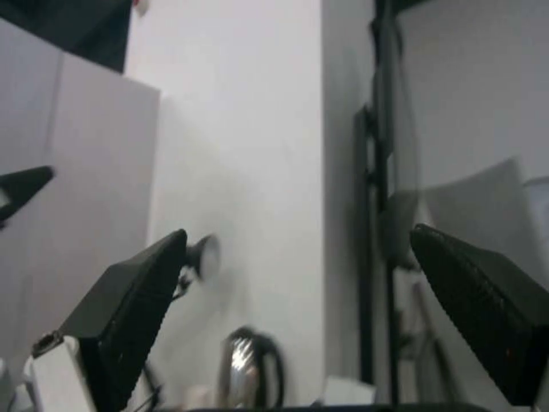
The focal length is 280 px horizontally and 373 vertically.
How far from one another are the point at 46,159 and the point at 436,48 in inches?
108.85

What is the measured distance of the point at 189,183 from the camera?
1144 mm

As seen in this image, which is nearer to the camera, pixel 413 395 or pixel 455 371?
pixel 413 395

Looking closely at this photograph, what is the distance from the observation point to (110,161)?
1.127 metres

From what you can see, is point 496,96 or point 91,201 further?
point 496,96

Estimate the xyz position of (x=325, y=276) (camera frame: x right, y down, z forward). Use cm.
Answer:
(14.9, 15.2, 82.4)

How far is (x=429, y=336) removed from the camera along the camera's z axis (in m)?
2.354

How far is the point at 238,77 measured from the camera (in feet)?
3.529

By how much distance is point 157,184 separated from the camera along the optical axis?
1240 mm

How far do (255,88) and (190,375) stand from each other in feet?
2.737

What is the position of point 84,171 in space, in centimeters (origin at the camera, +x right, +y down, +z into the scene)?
(-73.7, -10.6, 107.3)

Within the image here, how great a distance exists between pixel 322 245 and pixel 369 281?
0.588 ft

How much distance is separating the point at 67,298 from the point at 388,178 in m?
1.155

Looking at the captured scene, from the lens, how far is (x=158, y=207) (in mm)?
1223

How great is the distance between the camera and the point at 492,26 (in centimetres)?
218.6

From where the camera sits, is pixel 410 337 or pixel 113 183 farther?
pixel 410 337

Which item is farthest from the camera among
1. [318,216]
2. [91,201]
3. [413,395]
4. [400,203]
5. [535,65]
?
[535,65]

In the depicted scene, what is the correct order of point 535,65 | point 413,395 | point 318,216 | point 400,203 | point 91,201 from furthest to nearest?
point 535,65, point 413,395, point 91,201, point 318,216, point 400,203

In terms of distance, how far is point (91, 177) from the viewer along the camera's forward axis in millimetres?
1088

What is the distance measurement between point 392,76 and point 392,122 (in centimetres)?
9.5

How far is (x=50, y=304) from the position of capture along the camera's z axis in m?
1.003

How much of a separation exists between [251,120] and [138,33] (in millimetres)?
908

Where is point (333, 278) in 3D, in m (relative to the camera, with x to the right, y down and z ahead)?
(0.181, 0.165, 0.866)
